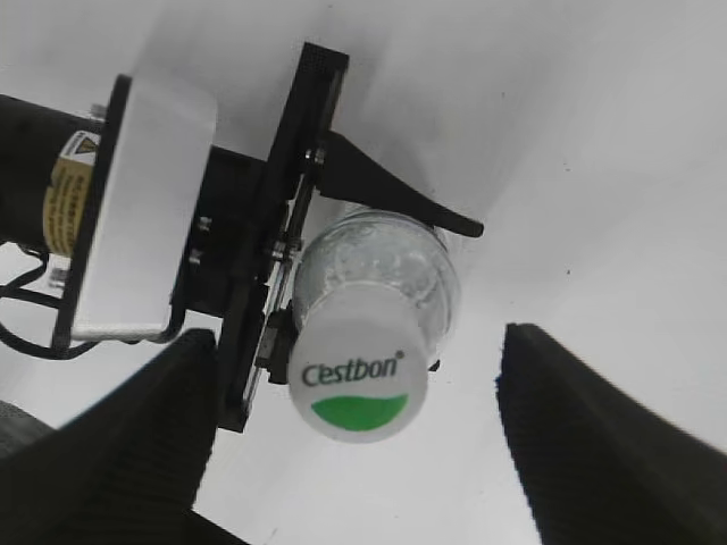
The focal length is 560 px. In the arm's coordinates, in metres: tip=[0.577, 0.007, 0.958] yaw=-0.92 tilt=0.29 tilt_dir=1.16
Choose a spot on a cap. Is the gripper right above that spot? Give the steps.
Cap: pixel (358, 384)
Where the gripper would land: (360, 368)
Error right in the image ≈ -0.001 m
Error up in the image ≈ -0.003 m
Image right, in the arm's axes = (cos(yaw), sin(yaw)) = (cos(-0.92), sin(-0.92)) = (0.606, -0.796)
Image up, in the arm's axes = (-sin(yaw), cos(yaw)) = (0.796, 0.606)
Move = error right × image right + error up × image up = -0.001 × (0.606, -0.796) + (-0.003) × (0.796, 0.606) = (-0.003, -0.001) m
New position = tip + move = (0.577, 0.007) + (-0.003, -0.001) = (0.574, 0.006) m
Distance to move = √((-0.003)² + (-0.001)²) = 0.003 m
Lined up (within 0.02 m)? 0.003 < 0.02, so yes
